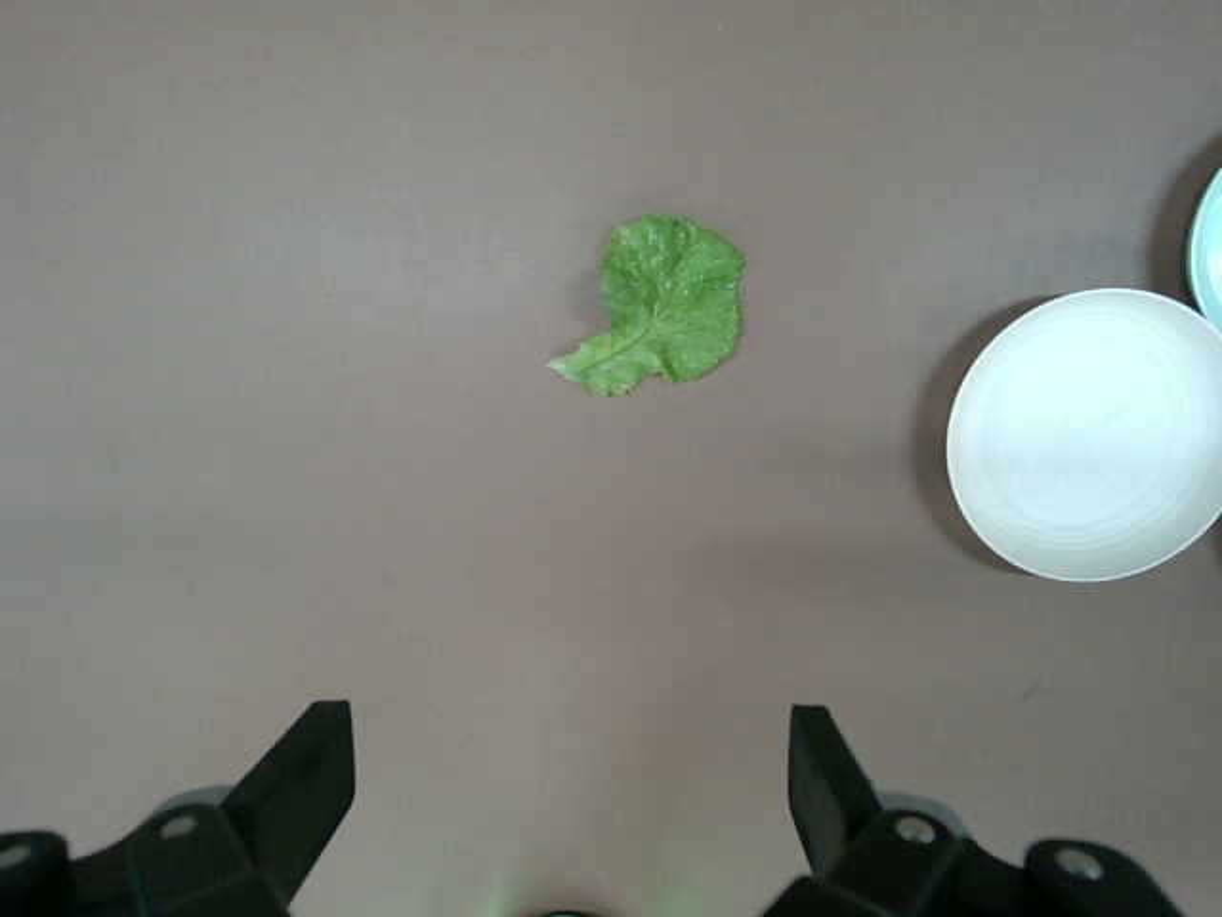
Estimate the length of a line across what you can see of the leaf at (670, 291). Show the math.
Real size ≈ 14.0 cm
Opposite edges: (623, 392), (701, 228)
Size in pixels = sqrt((701 - 623)^2 + (392 - 228)^2) = 182 px
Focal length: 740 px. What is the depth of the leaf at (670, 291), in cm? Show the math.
Depth = focal length * real size / size in pixels = 740 * 14.0 / 182 = 56.9 cm
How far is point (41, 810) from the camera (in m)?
0.698
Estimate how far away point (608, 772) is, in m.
0.659
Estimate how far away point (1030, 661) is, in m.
0.620
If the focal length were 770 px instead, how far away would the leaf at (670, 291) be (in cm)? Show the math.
Depth = focal length * real size / size in pixels = 770 * 14.0 / 182 = 59.2 cm
